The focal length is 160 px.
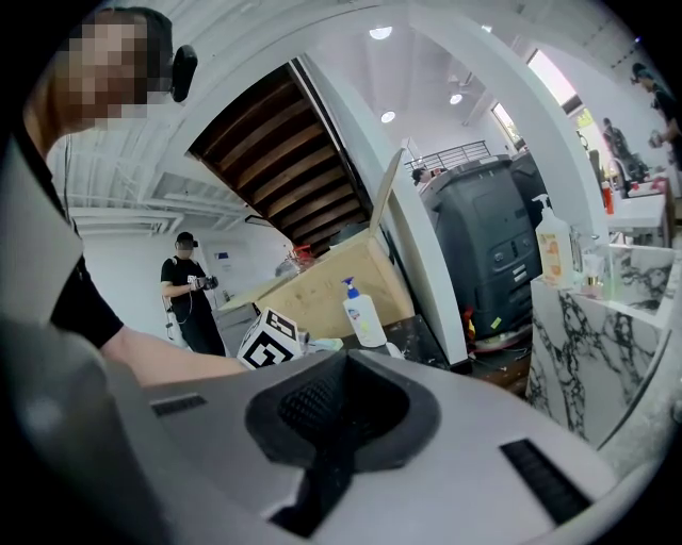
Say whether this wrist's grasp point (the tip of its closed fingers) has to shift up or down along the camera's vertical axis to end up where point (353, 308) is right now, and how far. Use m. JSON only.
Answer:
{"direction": "down", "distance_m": 0.046}

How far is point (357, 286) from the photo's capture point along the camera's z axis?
47.5 centimetres

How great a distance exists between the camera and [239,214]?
8.181 ft

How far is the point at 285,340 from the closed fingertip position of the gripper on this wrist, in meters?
0.114

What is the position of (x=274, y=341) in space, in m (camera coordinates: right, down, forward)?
(-0.089, 0.090, 0.184)

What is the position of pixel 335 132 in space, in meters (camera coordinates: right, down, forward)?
(-0.123, -1.710, 1.631)

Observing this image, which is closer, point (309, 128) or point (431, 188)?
point (431, 188)

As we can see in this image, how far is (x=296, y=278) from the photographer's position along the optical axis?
0.520m

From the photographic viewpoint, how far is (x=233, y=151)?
1260 millimetres

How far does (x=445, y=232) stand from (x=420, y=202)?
29.1 centimetres

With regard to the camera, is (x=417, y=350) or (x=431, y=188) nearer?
(x=417, y=350)

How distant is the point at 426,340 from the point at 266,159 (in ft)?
6.720

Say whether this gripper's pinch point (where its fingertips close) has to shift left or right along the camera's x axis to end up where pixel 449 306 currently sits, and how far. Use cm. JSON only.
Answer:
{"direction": "right", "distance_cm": 47.4}

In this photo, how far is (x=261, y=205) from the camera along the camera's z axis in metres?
1.919

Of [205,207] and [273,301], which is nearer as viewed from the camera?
[273,301]

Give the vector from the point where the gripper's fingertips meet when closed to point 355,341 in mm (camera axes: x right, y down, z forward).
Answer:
(39, 170, 373)

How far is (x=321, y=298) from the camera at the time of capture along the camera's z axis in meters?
0.512

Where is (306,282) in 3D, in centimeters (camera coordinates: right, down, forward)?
(-12.5, 4.0, 50.9)

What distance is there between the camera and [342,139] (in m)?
1.730

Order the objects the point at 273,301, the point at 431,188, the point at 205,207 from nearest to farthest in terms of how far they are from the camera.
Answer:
the point at 273,301, the point at 431,188, the point at 205,207

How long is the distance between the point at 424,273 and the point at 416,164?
7.079 m

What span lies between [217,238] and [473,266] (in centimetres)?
349.1

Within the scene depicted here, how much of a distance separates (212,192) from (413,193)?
275.4cm

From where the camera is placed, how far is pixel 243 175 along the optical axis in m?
1.522

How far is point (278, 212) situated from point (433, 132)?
5.984 m

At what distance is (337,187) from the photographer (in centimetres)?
204.2

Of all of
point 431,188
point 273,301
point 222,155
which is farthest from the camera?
point 222,155
